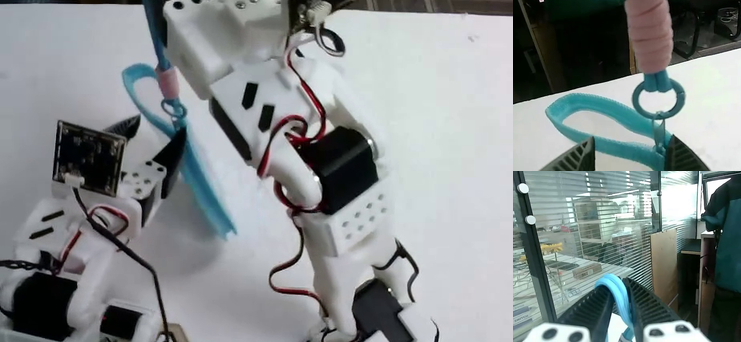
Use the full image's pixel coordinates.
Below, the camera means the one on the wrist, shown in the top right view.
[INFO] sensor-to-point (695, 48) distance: 1856 mm
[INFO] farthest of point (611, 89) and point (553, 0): Point (553, 0)
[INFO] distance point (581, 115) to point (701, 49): 1607 mm
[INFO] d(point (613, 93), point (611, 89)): 13 mm
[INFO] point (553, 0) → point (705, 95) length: 732 mm
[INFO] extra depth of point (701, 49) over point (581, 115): 1443 mm
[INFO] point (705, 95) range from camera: 425 mm
